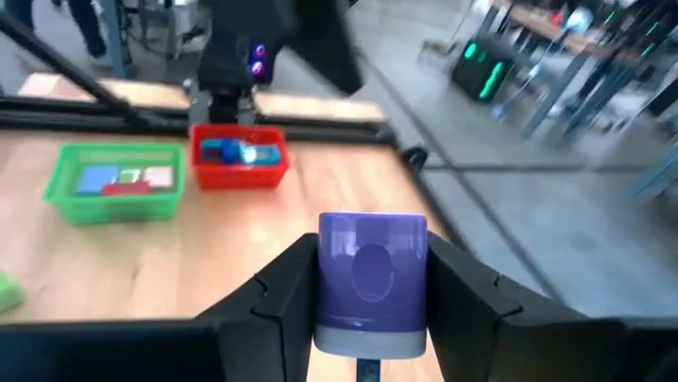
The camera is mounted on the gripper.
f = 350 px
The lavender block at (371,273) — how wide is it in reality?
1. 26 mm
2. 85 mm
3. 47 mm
1.
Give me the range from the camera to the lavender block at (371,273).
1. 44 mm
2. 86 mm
2.
